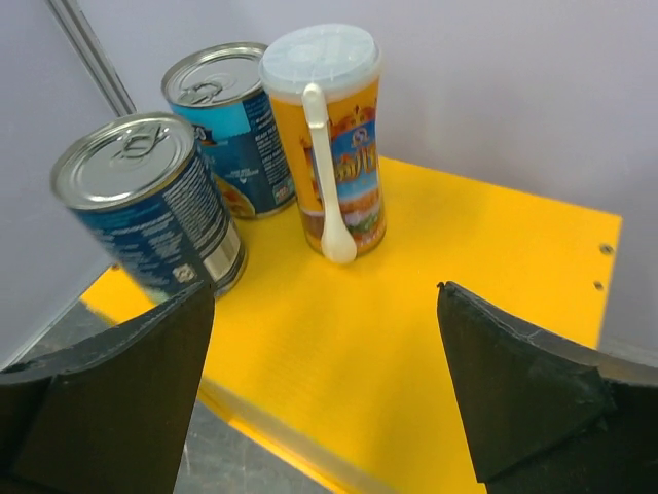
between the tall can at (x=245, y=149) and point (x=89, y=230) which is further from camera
The tall can at (x=245, y=149).
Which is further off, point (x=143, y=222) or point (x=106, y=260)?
Point (x=106, y=260).
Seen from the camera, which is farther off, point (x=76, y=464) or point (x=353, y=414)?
Point (x=353, y=414).
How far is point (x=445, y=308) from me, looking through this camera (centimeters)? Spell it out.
Fourteen centimetres.
